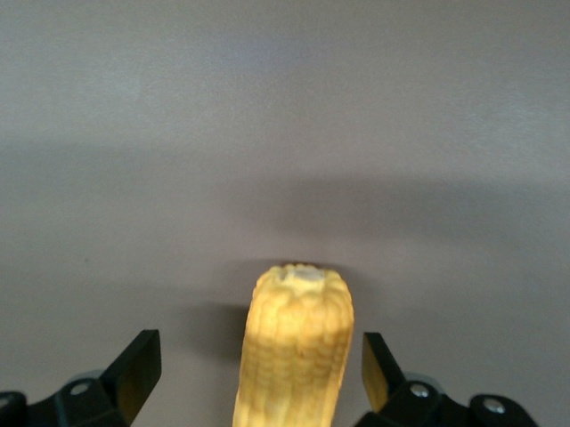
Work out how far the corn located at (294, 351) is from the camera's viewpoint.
about 14 centimeters
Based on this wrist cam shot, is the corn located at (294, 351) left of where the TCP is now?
no
